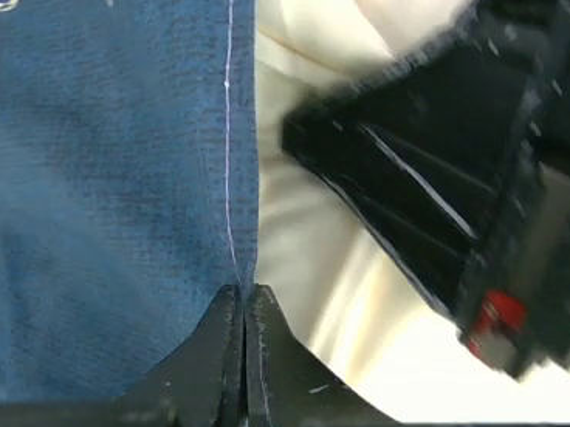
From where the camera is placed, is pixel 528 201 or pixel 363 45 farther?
pixel 363 45

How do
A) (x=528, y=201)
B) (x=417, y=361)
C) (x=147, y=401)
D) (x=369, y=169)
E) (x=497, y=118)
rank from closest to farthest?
(x=147, y=401)
(x=528, y=201)
(x=497, y=118)
(x=369, y=169)
(x=417, y=361)

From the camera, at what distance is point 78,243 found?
180mm

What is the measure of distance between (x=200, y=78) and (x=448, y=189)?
0.066m

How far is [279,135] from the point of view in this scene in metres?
0.187

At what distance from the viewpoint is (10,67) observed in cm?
18.4

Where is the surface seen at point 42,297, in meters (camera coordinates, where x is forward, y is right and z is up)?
(0.189, -0.078, -0.027)

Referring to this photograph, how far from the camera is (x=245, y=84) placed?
0.154m

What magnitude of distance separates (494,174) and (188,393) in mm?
83

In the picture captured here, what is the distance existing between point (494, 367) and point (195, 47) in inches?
3.99

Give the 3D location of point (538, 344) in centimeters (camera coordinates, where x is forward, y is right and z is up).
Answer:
(10.9, 4.4, -2.3)

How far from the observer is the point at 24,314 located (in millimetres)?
191

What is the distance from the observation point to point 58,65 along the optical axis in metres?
0.178

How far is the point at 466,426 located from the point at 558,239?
72 mm

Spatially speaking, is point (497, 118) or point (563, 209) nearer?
point (563, 209)

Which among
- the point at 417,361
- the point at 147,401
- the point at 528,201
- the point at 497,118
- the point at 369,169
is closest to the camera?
the point at 147,401

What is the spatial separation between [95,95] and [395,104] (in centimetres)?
8.7

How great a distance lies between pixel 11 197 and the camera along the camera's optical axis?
189mm

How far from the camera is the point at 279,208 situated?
0.190 meters

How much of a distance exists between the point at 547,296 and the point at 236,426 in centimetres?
5.8

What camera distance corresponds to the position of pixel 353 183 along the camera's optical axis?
0.170m

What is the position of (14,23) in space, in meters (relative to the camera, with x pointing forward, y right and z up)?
(0.182, -0.084, 0.059)
